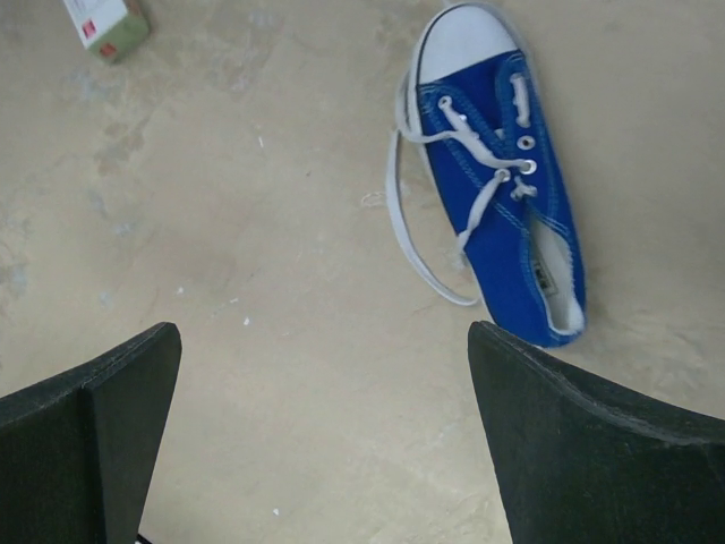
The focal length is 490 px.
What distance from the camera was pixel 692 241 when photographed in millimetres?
356

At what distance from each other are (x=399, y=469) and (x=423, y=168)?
0.790 ft

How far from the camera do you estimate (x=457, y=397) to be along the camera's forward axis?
38.5 centimetres

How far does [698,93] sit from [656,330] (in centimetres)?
16.8

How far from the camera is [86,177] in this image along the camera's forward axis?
0.462 metres

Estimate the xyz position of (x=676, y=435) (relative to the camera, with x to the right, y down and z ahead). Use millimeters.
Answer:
(42, 22, 68)

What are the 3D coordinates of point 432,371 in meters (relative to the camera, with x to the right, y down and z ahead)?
(0.054, 0.078, 0.390)

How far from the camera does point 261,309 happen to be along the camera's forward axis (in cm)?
42.0

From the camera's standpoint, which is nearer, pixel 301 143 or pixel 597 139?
pixel 597 139

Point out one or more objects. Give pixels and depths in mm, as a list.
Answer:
- shoe (501,215): 338 mm

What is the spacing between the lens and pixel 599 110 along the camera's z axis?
0.371 meters

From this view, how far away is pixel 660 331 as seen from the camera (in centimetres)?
35.9

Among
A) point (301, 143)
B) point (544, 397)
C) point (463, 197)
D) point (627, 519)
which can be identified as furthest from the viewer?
point (301, 143)

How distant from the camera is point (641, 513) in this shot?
0.071 metres

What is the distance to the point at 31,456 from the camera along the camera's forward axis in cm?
7.2

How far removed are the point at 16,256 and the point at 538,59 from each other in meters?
0.517

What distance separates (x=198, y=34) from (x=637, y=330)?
0.438 meters

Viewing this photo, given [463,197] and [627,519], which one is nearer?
[627,519]
